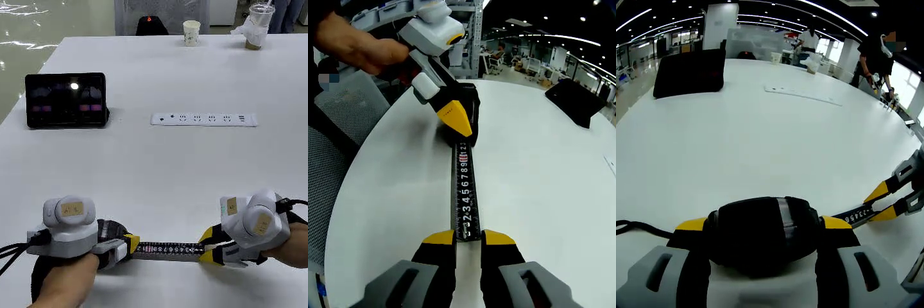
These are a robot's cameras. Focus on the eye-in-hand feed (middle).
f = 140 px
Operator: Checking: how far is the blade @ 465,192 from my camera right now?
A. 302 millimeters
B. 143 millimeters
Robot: B.
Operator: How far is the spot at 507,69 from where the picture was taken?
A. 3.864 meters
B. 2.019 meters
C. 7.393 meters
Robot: A.
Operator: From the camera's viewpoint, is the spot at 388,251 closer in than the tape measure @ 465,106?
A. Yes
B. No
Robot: A.
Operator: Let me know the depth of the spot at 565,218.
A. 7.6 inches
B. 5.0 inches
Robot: B.
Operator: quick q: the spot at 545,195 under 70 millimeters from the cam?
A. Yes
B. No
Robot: B.
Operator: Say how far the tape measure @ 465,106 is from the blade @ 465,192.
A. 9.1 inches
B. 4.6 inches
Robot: B.
